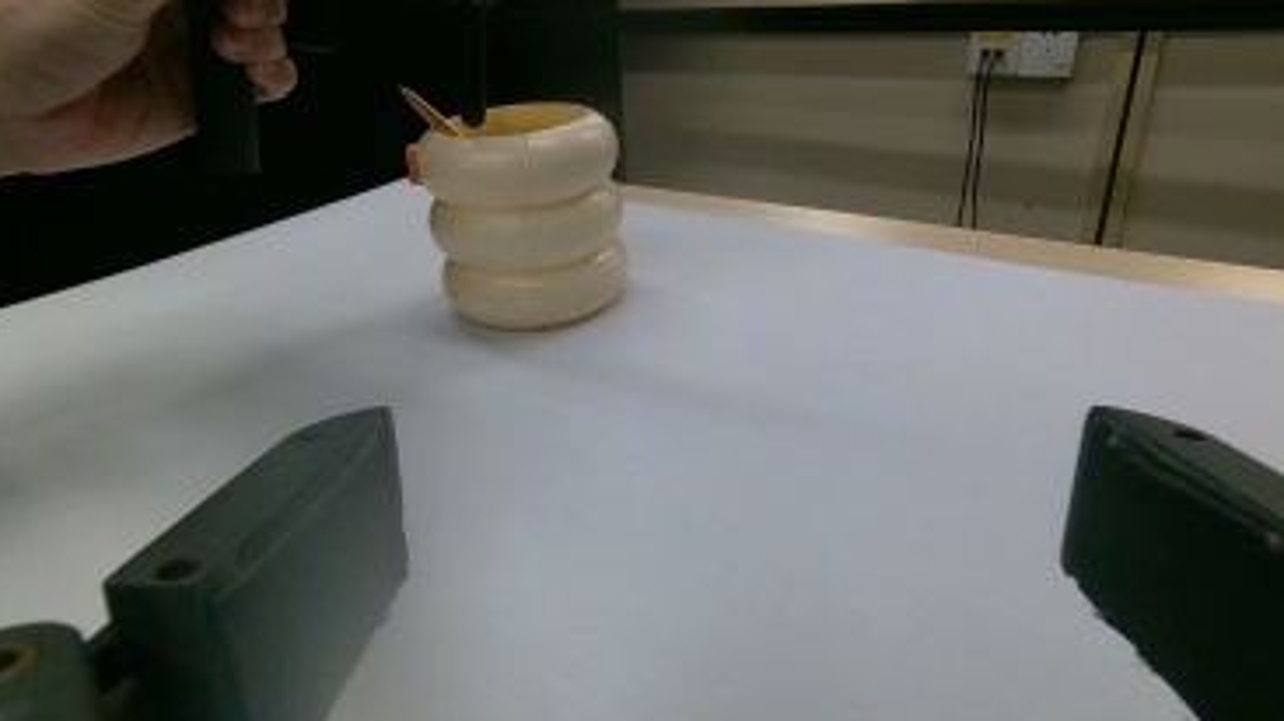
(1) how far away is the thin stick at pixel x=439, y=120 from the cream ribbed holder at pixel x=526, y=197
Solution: 65mm
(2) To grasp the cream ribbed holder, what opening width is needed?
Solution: 95mm
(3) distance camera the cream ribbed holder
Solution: 358mm
